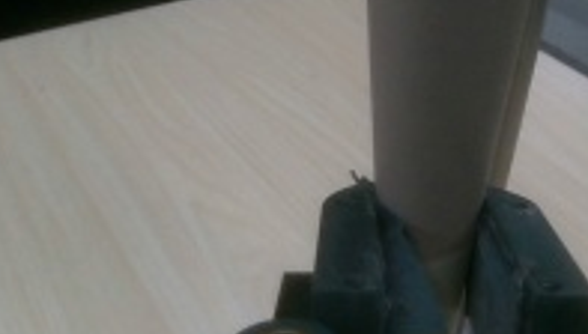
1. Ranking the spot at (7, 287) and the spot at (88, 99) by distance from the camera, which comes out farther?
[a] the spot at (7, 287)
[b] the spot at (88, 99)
[b] the spot at (88, 99)
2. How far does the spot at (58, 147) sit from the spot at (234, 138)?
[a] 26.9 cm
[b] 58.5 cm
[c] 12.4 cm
[c] 12.4 cm
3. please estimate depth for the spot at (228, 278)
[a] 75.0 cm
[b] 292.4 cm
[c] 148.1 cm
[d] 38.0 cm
[d] 38.0 cm
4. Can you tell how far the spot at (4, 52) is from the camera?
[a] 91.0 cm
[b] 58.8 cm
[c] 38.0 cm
[b] 58.8 cm
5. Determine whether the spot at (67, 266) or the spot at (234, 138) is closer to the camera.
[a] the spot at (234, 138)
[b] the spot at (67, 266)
[b] the spot at (67, 266)
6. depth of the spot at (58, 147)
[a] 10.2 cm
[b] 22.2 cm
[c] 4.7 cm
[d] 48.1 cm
[d] 48.1 cm
